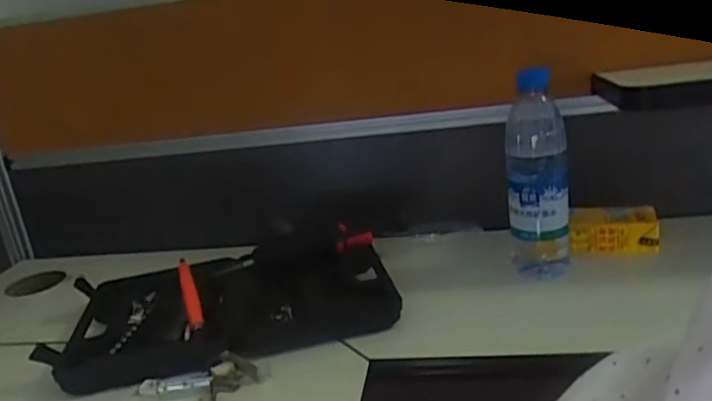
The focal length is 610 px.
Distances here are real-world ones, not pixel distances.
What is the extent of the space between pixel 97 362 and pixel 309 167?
33.8 centimetres

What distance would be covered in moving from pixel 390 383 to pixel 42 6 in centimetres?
67.5

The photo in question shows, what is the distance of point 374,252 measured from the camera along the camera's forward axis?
74.9 centimetres

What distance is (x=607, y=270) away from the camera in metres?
0.66

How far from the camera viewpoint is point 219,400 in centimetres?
53.1

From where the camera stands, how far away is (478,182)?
0.78 meters

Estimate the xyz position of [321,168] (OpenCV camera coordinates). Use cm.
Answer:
(-4.5, -4.1, 78.1)

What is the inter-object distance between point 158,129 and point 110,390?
469mm

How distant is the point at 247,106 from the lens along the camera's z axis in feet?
2.48

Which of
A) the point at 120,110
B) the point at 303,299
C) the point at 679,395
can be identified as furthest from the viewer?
the point at 120,110

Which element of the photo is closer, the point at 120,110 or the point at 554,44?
the point at 554,44

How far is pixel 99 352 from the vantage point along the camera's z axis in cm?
58.9

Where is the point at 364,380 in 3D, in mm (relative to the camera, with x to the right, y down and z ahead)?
(7, 162, 546)

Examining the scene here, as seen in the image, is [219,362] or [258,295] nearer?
[219,362]

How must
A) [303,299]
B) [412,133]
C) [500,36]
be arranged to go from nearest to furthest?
[500,36] → [303,299] → [412,133]

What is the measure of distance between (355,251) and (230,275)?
15.0 centimetres

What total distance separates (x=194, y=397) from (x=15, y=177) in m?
0.56

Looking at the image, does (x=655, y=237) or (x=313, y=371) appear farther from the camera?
(x=655, y=237)

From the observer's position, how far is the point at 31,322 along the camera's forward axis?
0.72 metres

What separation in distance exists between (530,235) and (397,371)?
0.21m

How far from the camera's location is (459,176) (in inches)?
30.95

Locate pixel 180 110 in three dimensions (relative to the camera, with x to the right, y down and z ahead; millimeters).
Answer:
(-242, -123, 834)

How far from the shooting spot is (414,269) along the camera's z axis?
720 mm
